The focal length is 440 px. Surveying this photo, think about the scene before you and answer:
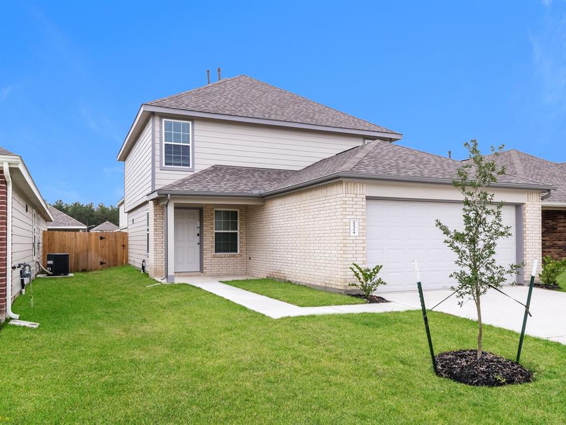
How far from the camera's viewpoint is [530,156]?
21893mm

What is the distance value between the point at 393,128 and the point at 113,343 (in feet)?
52.3

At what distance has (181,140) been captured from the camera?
1524 cm

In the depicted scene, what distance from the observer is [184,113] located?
14870 millimetres

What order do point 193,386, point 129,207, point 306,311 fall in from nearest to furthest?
point 193,386 → point 306,311 → point 129,207

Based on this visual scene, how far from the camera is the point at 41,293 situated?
11567 mm

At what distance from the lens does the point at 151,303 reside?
960cm

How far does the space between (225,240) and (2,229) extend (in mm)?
8807

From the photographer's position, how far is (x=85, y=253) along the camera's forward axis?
777 inches

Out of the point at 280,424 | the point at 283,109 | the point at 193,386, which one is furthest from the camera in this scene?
the point at 283,109

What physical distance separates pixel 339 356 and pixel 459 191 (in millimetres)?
7718

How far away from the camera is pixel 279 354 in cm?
534

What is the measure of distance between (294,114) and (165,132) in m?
5.04

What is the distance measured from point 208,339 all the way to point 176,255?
30.4ft

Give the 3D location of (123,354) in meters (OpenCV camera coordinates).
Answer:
(-1.97, 1.76, 5.53)

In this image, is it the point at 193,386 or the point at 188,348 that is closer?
the point at 193,386

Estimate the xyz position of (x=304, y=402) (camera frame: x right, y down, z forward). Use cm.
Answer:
(19, 169, 393)

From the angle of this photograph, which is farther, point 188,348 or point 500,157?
point 500,157

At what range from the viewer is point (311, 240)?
11.6m

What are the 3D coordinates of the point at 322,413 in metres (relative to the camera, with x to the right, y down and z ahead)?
(0.33, 1.68, 3.71)

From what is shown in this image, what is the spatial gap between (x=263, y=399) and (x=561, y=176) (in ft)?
69.6

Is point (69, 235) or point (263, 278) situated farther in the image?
point (69, 235)

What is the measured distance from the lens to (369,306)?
8.68 metres
